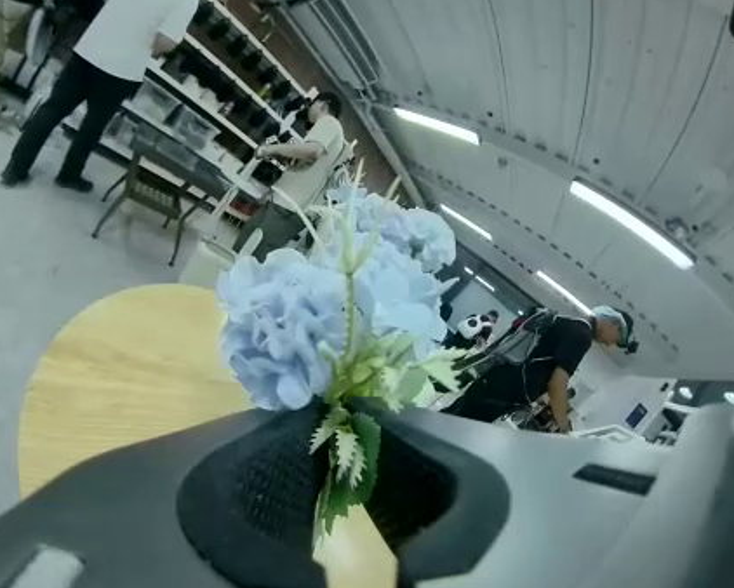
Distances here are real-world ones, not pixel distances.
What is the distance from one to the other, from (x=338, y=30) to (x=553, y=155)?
266.8cm

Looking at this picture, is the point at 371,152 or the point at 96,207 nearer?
the point at 96,207

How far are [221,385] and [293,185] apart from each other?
1396 millimetres

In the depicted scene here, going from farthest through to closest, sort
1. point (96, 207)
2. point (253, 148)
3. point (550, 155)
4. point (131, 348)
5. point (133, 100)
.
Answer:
1. point (253, 148)
2. point (550, 155)
3. point (133, 100)
4. point (96, 207)
5. point (131, 348)

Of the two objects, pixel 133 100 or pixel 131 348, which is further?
pixel 133 100

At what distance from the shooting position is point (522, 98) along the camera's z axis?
1852mm

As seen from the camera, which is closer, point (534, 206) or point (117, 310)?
point (117, 310)

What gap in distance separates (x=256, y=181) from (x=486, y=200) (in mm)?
3692

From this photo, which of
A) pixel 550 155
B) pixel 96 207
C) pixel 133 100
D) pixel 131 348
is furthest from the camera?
pixel 550 155

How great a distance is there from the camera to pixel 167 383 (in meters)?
0.253

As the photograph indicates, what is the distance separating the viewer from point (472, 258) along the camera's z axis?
5344 mm

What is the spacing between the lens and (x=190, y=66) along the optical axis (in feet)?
5.271

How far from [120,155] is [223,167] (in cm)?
115.0

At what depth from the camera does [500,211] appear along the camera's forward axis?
4206 mm

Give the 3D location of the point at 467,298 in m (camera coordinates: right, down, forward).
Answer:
(2.106, 0.110, 5.491)

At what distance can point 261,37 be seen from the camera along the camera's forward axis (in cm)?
191.3

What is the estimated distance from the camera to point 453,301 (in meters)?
5.602

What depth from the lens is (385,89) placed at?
10.479 feet

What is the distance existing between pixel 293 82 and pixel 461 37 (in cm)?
182.8

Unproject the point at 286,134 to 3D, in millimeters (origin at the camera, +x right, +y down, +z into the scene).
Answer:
(-932, -1907, 2711)

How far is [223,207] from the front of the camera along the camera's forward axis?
9.148 feet

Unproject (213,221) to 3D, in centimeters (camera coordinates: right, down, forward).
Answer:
(-177.3, -82.4, 265.1)

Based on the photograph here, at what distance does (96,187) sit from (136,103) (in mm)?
990
